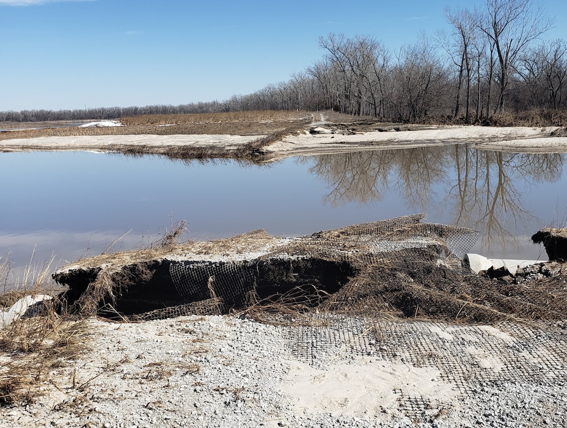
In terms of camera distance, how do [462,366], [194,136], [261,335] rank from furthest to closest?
[194,136] > [261,335] > [462,366]

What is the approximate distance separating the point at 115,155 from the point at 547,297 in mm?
26305

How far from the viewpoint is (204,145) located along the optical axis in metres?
26.7

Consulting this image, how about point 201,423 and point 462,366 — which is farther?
point 462,366

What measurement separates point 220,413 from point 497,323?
3015 mm

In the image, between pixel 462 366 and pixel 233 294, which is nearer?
pixel 462 366

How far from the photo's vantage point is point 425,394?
370 cm

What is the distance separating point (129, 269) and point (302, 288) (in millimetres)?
2446

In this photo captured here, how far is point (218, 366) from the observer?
162 inches

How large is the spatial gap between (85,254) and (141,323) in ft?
13.7

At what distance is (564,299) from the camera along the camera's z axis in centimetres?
521

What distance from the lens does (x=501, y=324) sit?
15.9 ft

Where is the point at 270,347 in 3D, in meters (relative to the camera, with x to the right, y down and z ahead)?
(-0.12, 1.30, 4.61)

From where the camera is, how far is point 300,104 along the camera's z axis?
7694 cm

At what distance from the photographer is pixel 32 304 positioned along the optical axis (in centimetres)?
624

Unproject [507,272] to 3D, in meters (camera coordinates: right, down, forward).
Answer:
(3.20, 0.83, 6.75)

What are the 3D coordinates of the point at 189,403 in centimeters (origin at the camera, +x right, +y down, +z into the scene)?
(-72, 144, 360)

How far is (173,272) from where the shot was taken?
654 centimetres

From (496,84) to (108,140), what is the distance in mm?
41217

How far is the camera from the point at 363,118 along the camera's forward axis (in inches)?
1732

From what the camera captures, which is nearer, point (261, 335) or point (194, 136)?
point (261, 335)

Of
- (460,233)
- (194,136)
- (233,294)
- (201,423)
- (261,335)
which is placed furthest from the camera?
(194,136)

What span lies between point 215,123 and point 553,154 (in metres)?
32.1
